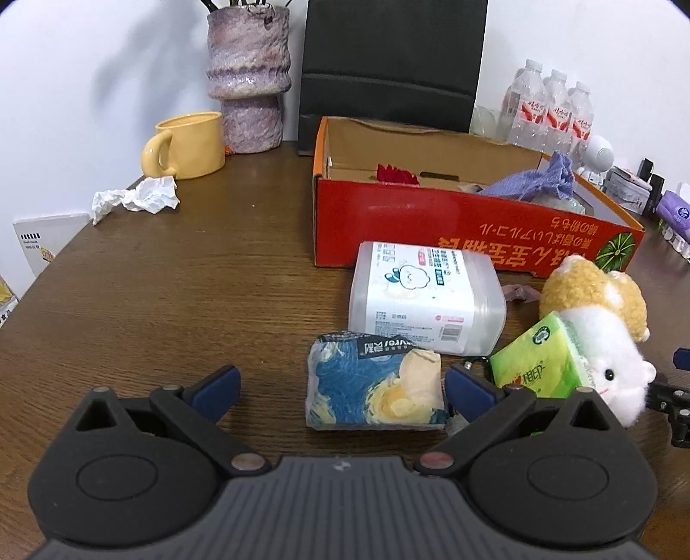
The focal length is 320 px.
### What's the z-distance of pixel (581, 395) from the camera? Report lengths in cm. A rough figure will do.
8 cm or so.

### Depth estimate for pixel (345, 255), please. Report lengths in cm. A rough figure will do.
23 cm or so.

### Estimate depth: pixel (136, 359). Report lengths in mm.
Estimated at 165 mm.

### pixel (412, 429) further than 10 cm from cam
yes

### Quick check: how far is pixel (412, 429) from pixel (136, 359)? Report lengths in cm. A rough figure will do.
It comes to 16 cm.

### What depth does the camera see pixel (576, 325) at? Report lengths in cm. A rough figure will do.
Close to 15 cm.

